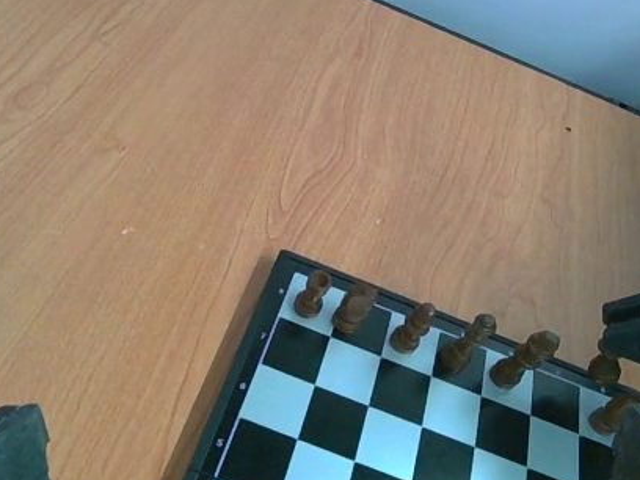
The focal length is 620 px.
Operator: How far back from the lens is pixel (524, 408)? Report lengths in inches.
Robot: roughly 14.2 in
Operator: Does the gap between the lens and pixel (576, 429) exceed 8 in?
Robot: yes
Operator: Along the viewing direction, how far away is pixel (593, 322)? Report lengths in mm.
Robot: roughly 436 mm
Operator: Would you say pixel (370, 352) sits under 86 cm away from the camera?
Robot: yes
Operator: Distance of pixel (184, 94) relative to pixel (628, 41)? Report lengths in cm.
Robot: roughly 47.2 cm
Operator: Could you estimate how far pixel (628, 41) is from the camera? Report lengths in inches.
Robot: roughly 24.9 in
